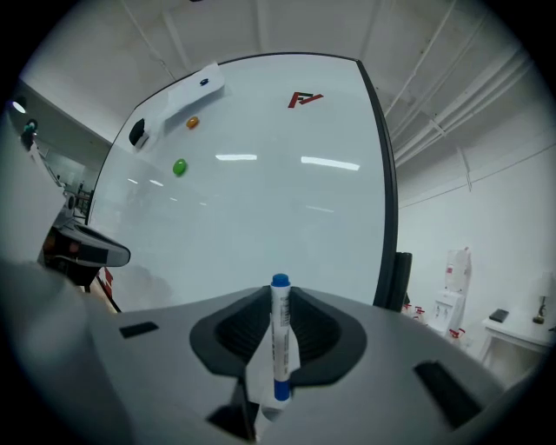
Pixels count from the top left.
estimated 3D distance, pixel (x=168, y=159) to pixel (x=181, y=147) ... 39 mm
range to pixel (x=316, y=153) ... 170 mm
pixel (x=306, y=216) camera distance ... 158 mm
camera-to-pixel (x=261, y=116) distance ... 194 mm
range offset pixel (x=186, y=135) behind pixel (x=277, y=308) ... 116 mm
